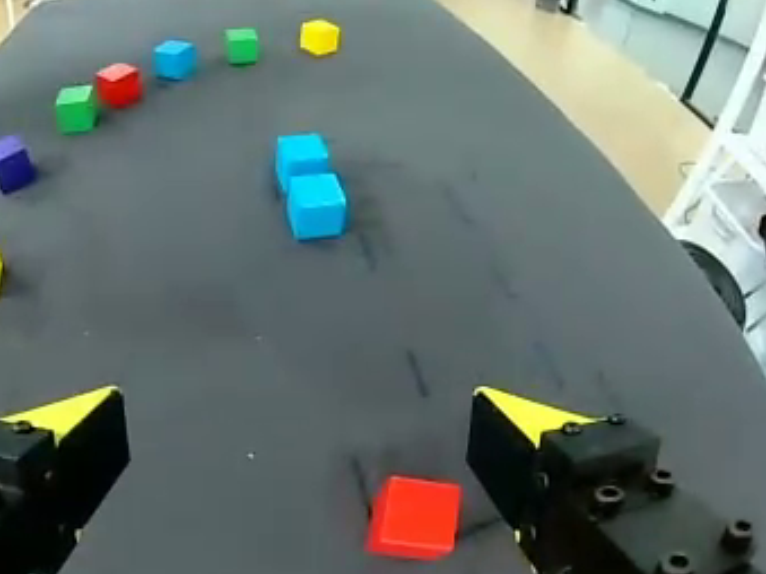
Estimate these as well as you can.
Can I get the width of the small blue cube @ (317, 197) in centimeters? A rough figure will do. 4
